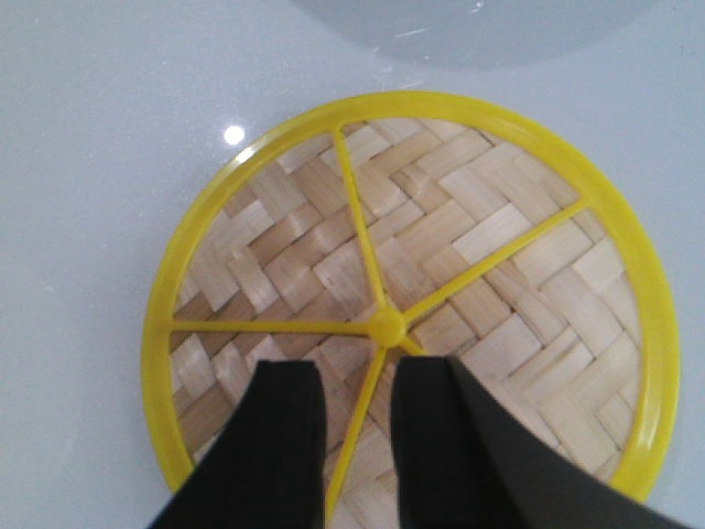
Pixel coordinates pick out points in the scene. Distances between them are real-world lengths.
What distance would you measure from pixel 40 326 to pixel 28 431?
0.160ft

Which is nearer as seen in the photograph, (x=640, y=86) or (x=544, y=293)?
(x=544, y=293)

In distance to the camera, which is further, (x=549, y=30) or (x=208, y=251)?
(x=549, y=30)

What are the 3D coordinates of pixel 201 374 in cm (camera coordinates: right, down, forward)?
(-6.2, 5.1, 22.8)

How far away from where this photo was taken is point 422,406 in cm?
9.6

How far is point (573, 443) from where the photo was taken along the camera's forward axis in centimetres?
20.4

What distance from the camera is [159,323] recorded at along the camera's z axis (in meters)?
0.238

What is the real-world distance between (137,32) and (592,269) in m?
0.262

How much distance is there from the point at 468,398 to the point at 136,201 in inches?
9.03

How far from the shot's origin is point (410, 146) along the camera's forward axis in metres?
0.239

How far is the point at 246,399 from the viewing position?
0.314ft

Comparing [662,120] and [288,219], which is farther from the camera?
[662,120]

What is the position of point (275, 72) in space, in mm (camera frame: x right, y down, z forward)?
(-38, -94, 285)

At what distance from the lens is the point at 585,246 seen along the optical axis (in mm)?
221

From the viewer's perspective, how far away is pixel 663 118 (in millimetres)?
256

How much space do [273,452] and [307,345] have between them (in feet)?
0.433

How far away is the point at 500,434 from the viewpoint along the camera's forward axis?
8.3cm

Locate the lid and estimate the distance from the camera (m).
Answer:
(485, 220), 0.221 m
